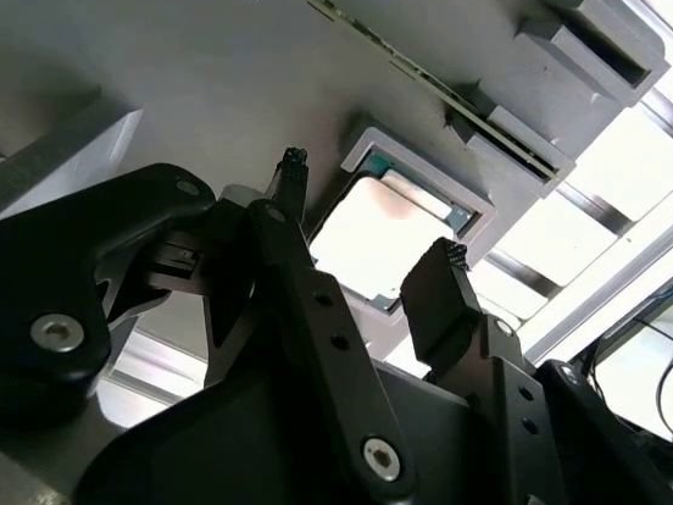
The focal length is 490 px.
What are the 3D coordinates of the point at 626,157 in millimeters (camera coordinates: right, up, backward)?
(111, 36, -186)

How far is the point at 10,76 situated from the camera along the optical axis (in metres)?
0.161

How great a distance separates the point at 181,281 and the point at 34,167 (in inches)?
2.02

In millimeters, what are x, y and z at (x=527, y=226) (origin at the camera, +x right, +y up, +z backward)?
(79, 11, -201)

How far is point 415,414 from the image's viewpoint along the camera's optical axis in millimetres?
81

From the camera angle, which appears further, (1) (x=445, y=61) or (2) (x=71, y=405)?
(1) (x=445, y=61)

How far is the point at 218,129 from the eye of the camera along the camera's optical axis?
171 millimetres

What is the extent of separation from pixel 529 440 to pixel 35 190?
0.119 m

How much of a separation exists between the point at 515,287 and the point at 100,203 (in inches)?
7.11

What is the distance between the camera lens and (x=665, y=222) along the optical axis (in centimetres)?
20.2

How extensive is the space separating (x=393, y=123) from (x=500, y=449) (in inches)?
4.81

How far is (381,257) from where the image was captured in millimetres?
183

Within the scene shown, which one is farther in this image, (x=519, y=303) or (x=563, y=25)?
(x=519, y=303)

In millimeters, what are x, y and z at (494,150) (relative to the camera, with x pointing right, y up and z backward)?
(49, 32, -151)

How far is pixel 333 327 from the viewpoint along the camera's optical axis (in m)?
0.082

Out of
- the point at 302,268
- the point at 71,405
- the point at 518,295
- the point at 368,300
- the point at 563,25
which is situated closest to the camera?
the point at 71,405

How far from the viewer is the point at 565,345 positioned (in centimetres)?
23.6

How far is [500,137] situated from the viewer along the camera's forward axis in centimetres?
14.6

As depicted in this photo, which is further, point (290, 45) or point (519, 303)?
point (519, 303)

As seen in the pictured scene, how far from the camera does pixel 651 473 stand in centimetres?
8.9

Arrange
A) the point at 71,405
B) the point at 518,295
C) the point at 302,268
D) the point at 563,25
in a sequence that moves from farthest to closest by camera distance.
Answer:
the point at 518,295
the point at 563,25
the point at 302,268
the point at 71,405

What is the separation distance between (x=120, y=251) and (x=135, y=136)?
0.102 metres

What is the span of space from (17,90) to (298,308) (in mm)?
146
